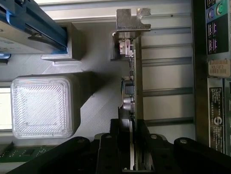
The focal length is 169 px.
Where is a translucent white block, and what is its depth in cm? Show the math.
Pixel: (44, 107)
Endpoints: (49, 75), (52, 137)
Span in pixels = sqrt((52 - 49)**2 + (137 - 75)**2) = 62 px
Real span ~ 2.7 cm
Depth = focal length * real span / span in pixels = 169 * 2.7 / 62 = 7.4 cm
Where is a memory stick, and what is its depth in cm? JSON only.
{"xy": [17, 153], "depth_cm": 19.8}
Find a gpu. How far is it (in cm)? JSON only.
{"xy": [137, 75], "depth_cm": 14.0}
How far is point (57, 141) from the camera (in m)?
0.210
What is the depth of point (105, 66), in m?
0.212
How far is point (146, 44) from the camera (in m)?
0.219
